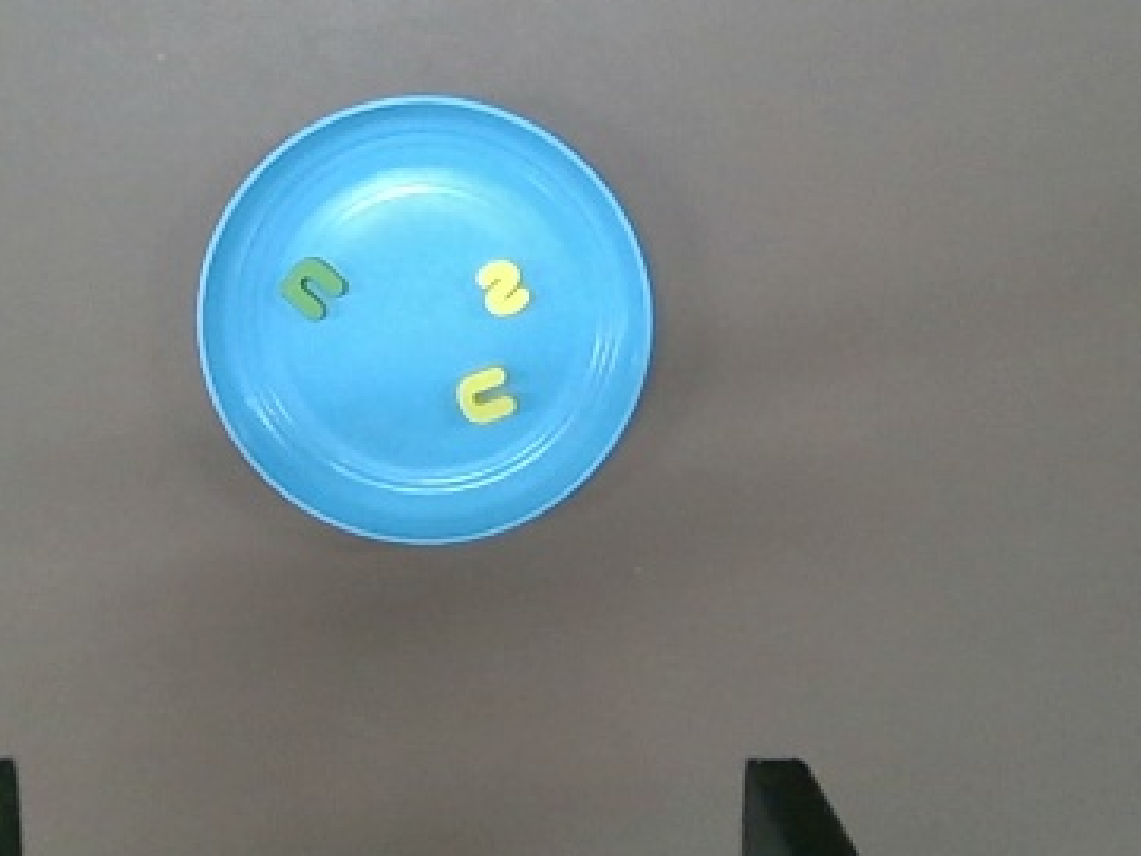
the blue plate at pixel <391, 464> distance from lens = 56.0 cm
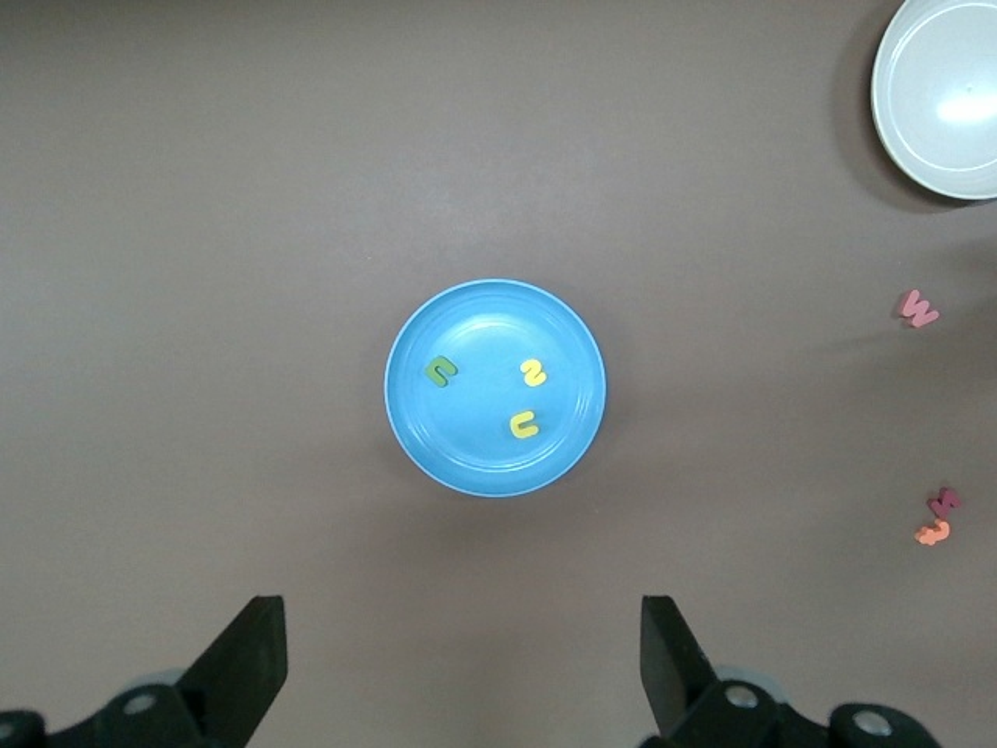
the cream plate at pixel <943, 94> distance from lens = 53.4 cm
